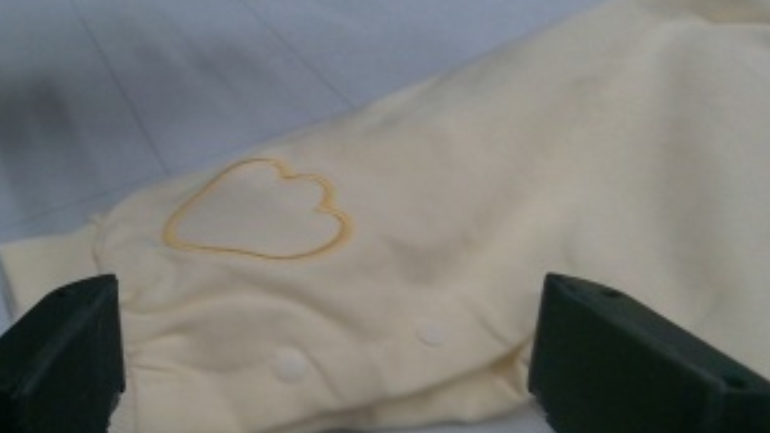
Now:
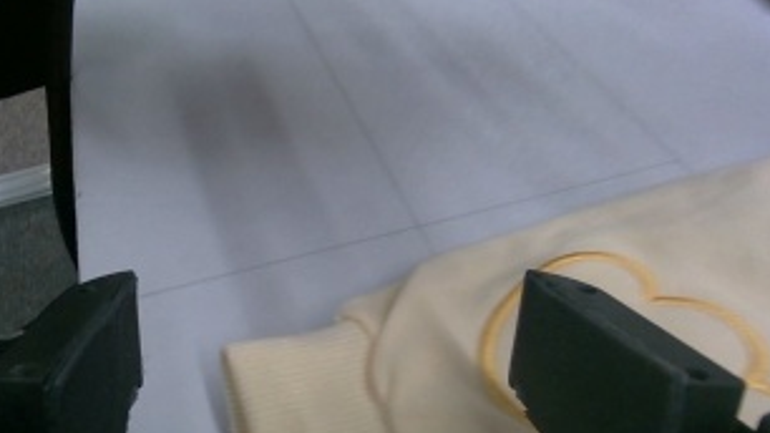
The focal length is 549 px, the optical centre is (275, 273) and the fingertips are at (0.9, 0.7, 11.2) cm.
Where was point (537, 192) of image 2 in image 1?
[253, 139]
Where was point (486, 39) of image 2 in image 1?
[235, 44]
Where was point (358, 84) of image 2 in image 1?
[134, 85]
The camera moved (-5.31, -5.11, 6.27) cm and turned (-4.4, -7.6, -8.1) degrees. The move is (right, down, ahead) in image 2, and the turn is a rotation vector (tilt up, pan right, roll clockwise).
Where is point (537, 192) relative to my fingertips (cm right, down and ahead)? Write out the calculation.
In image 1: (253, 139)
Lens distortion: small
With the camera's turn undone = (253, 139) rotated by (4.4, 7.6, 8.1) degrees = (349, 96)
Disparity in x = 349 - 537 = -188 px
Pixels from centre = 349 - 275 = 74 px
Depth = (focal length · move right - pixels from centre · move ahead) / disparity = (549 · (-5.31) - 74 · 6.27) / (-188) = (-2915.19 - 463.98) / (-188) = -3379.17 / (-188) = 18.0 cm
Right of the camera = (x - centre x) · depth / focal length = (537 - 275) · 18.0 / 549 = 8.6 cm
Down from the camera = (y - centre y) · depth / focal length = (192 - 273) · 18.0 / 549 = -2.7 cm
From the fingertips = (right, down, depth) - fingertips = (8.6, -2.7, 18.0) - (0.9, 0.7, 11.2) = (7.7, -3.4, 6.8) cm
Is that point where the fingertips would close? no
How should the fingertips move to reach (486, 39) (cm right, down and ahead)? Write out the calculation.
In image 1: (235, 44)
Lens distortion: small
With the camera's turn undone = (235, 44) rotated by (4.4, 7.6, 8.1) degrees = (345, -6)
Disparity in x = 345 - 486 = -141 px
Pixels from centre = 345 - 275 = 70 px
Depth = (focal length · move right - pixels from centre · move ahead) / disparity = (549 · (-5.31) - 70 · 6.27) / (-141) = (-2915.19 - 438.9) / (-141) = -3354.09 / (-141) = 23.8 cm
Right of the camera ≈ 9.2 cm
Down from the camera ≈ -10.3 cm
From the fingertips = (right, down, depth) - fingertips = (9.2, -10.3, 23.8) - (0.9, 0.7, 11.2) = (8.3, -11.0, 12.6) cm
Is that point where the fingertips would close? no
